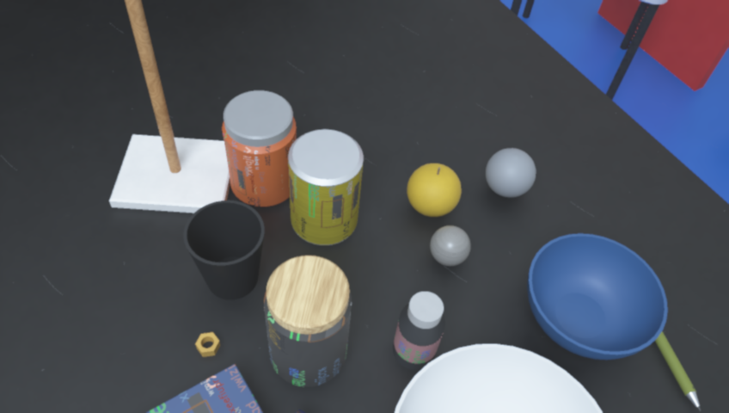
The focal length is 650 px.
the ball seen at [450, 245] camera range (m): 0.67
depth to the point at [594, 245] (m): 0.68
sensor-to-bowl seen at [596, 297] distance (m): 0.68
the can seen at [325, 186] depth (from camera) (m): 0.62
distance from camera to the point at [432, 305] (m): 0.57
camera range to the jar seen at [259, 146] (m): 0.65
